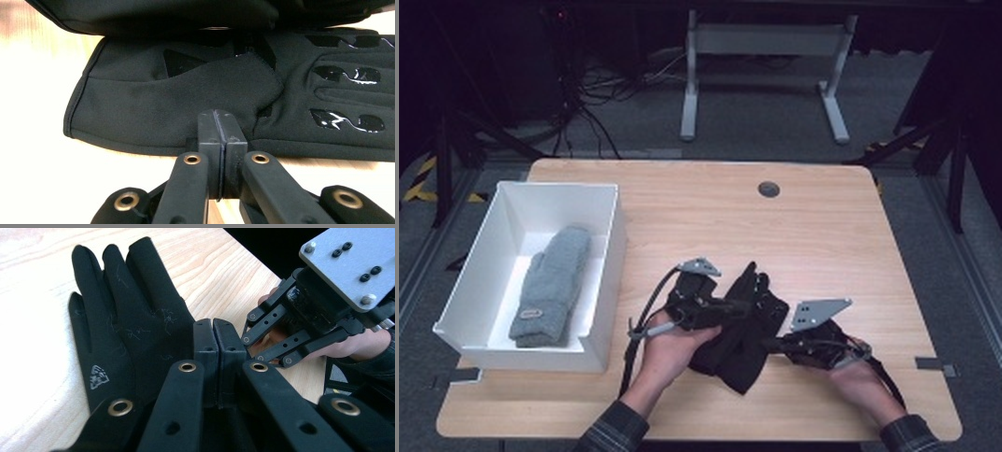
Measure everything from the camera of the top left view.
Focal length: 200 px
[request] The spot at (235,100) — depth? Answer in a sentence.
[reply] The estimated depth of the spot at (235,100) from the camera is 13.2 centimetres.
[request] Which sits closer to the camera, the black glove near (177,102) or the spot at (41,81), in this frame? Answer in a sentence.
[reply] From the camera's viewpoint, the closer of the black glove near (177,102) and the spot at (41,81) is the black glove near (177,102).
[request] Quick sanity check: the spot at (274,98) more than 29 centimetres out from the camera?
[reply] No
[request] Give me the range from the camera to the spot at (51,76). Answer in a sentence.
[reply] The spot at (51,76) sits 15.5 centimetres from the camera.
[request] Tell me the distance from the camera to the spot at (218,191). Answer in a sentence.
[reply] Seen from the camera, the spot at (218,191) lies at a depth of 7.9 centimetres.
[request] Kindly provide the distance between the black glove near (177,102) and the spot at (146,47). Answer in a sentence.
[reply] Between the black glove near (177,102) and the spot at (146,47), the distance is 6.9 centimetres.
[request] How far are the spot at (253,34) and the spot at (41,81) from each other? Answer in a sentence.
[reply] The spot at (253,34) and the spot at (41,81) sit about 17.8 centimetres from each other.
